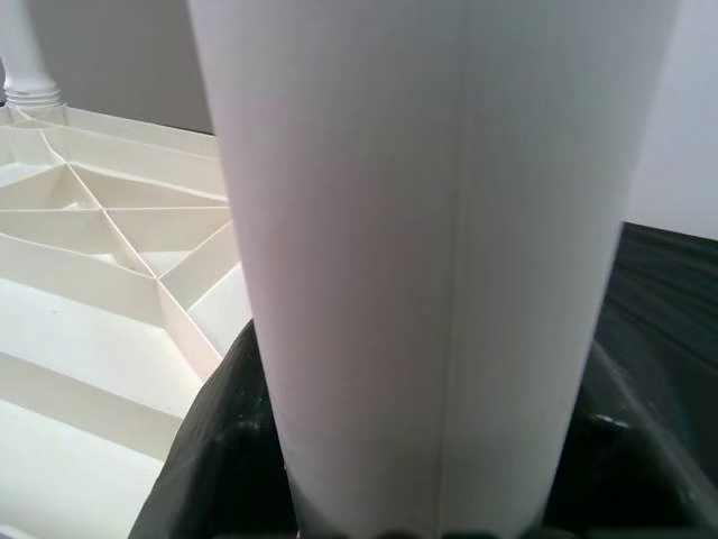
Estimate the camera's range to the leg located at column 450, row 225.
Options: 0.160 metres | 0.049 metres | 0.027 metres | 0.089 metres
0.049 metres

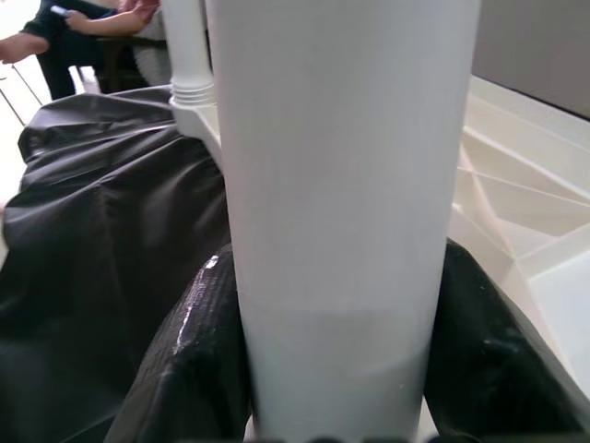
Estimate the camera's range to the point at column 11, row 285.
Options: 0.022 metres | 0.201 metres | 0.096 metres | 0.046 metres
0.201 metres

